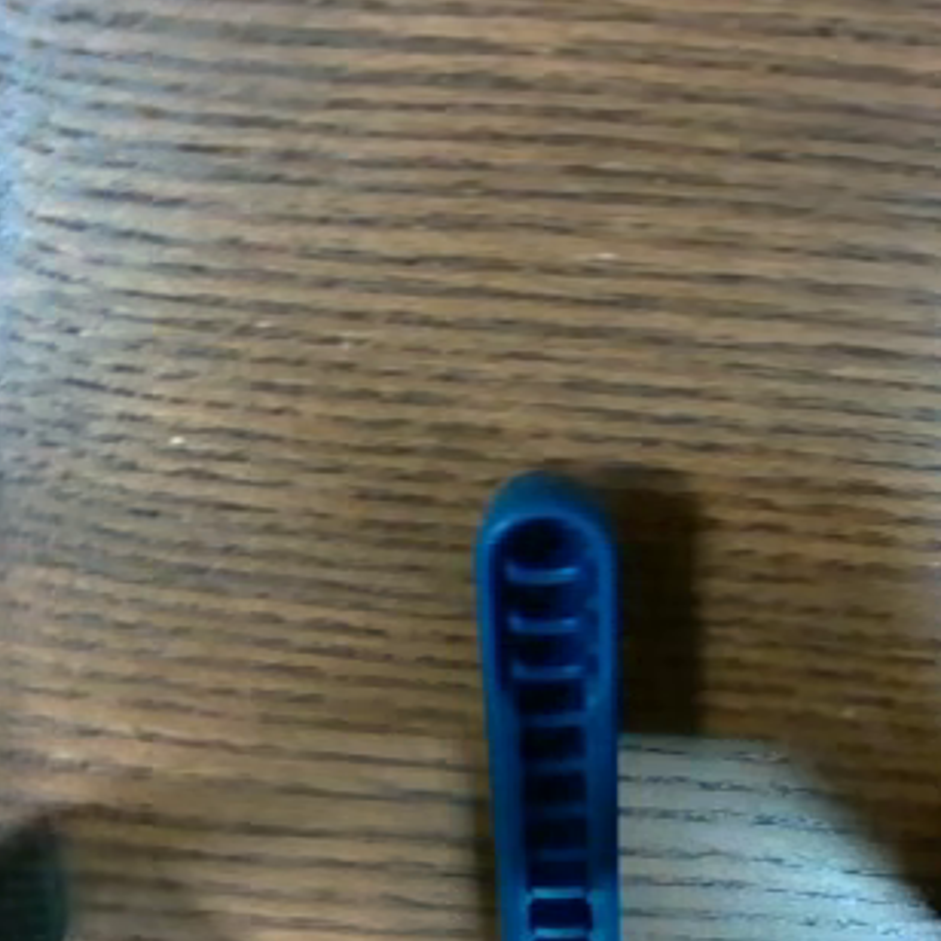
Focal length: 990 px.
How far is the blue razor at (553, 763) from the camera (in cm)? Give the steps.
Physical span ≈ 1.0 cm
Edges: (491, 764), (620, 763)
Apparent span = √((620 − 491)² + (764 − 763)²) = 129 px
Depth = focal length × physical span / apparent span = 990 × 1.0 / 129 = 7.7 cm
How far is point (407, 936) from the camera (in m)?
0.098
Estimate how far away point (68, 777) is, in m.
0.092
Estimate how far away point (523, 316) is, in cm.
7.8
